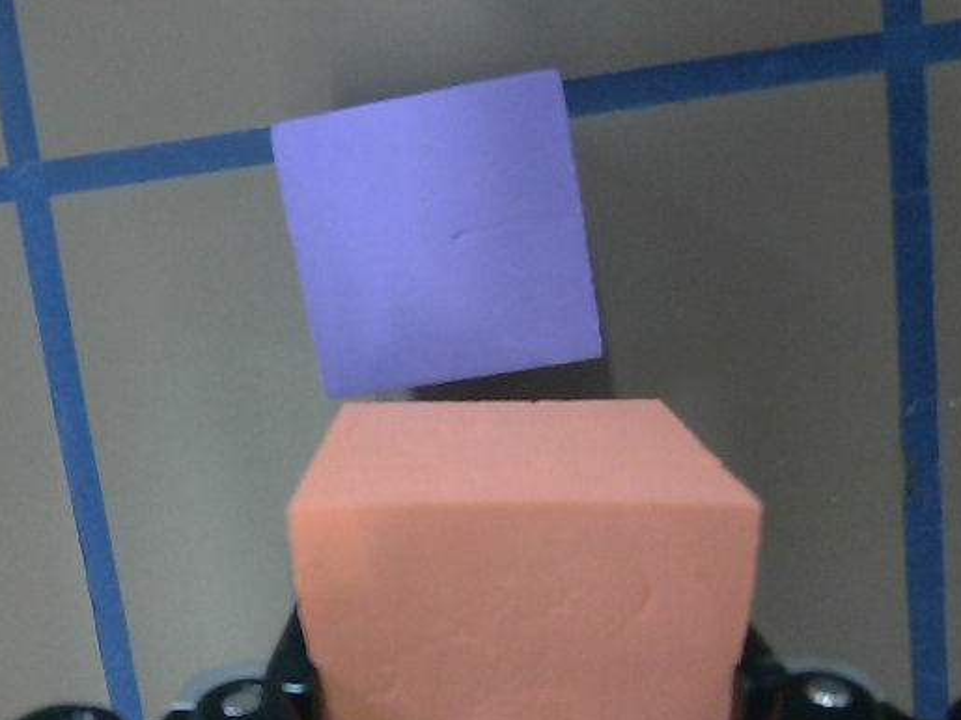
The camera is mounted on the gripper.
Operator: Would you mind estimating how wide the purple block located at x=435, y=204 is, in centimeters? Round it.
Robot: 6cm
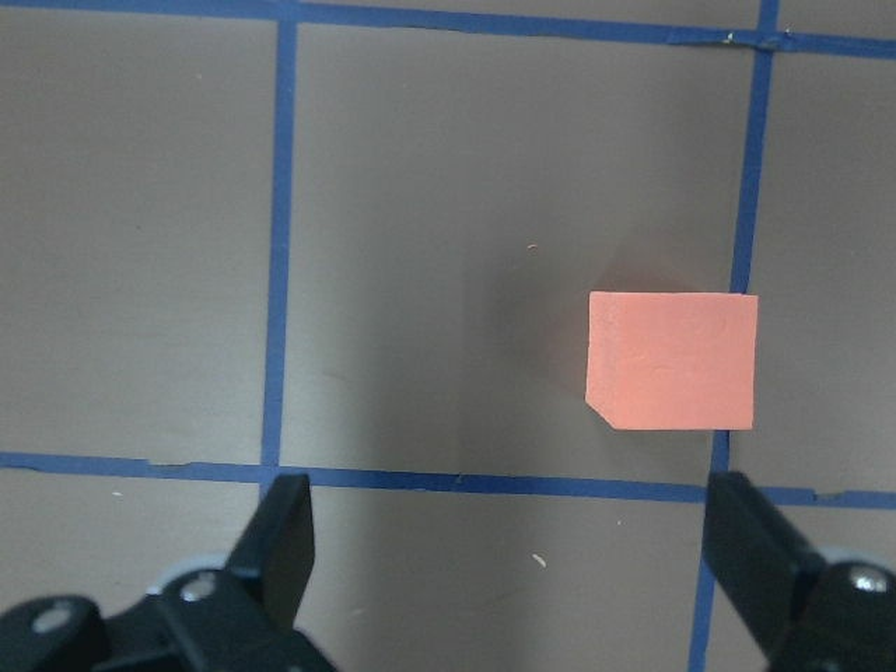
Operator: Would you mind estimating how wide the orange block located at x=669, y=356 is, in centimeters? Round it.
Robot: 8cm
